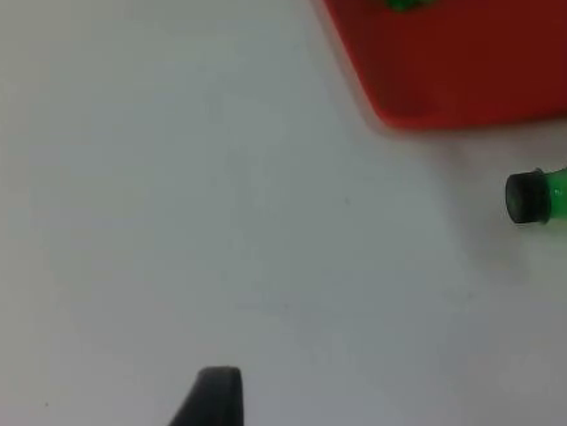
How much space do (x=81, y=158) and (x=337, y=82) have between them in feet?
0.62

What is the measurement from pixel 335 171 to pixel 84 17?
0.26 m

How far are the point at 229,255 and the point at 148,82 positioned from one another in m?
0.17

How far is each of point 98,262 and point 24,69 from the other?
0.20 meters

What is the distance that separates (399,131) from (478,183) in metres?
0.07

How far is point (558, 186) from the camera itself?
0.46 metres

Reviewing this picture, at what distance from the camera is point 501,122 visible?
53.8 cm

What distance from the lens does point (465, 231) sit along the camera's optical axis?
1.607 feet

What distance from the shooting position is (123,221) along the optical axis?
19.86 inches

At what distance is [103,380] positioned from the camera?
1.429 ft

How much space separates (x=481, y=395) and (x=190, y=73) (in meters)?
0.31

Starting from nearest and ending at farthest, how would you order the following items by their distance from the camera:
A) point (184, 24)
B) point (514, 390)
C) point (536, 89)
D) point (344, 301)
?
point (514, 390)
point (344, 301)
point (536, 89)
point (184, 24)

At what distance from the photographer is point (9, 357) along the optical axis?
0.45 meters

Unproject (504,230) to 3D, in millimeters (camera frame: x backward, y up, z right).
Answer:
(-489, -11, 134)

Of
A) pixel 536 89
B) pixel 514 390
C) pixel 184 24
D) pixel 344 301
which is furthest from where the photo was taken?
pixel 184 24

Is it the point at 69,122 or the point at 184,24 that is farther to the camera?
the point at 184,24

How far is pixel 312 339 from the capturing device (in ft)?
1.47

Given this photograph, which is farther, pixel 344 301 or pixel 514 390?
pixel 344 301

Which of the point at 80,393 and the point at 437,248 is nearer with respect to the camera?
the point at 80,393

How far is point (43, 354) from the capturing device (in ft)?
1.47

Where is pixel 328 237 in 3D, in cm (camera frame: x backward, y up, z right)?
(-49.1, -1.5, 2.8)

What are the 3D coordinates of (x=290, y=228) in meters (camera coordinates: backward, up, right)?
(-0.496, -0.009, 0.004)

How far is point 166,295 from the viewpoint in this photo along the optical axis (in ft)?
1.54
